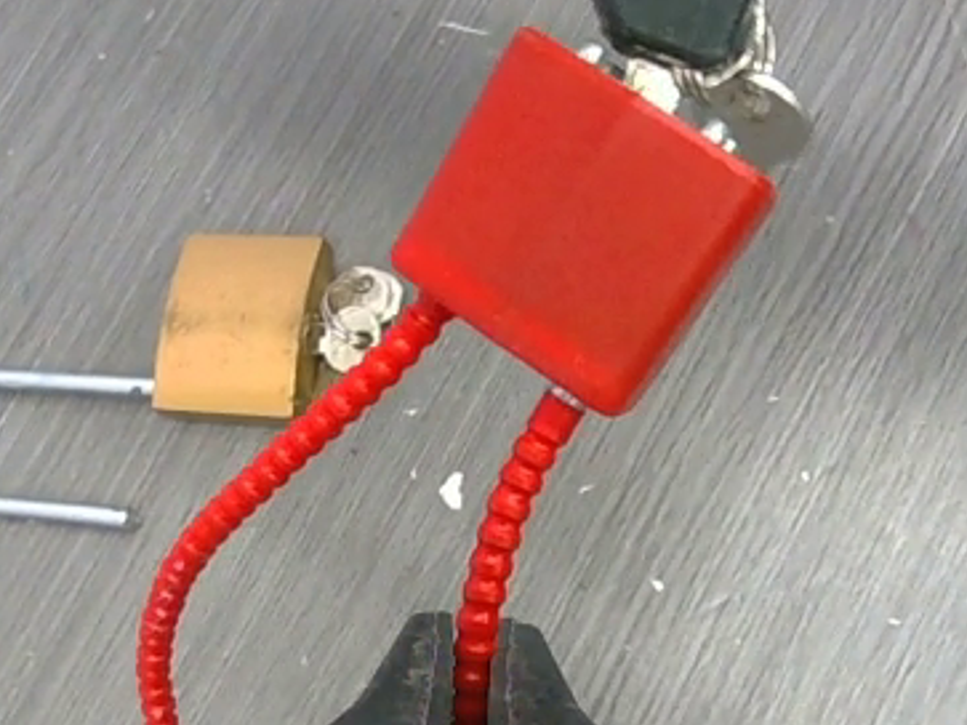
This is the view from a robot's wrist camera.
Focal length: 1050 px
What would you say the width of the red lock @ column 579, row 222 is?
1.3 inches
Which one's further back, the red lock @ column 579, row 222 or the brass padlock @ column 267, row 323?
the brass padlock
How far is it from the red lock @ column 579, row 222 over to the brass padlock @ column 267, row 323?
7.9 inches
